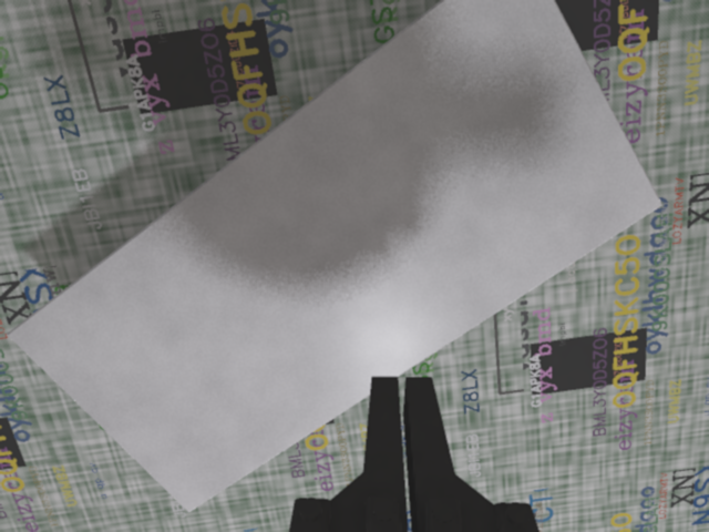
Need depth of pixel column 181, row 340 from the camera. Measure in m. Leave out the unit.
0.196
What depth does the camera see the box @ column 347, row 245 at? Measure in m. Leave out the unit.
0.187
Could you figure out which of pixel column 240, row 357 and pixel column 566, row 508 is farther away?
pixel column 566, row 508
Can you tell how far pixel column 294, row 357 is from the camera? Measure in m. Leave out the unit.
0.199
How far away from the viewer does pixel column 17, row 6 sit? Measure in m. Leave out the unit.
0.203
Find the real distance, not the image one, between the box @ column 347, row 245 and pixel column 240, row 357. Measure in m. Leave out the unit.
0.064
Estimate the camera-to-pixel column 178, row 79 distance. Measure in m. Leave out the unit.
0.213
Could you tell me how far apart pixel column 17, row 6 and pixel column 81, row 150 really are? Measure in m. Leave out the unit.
0.061
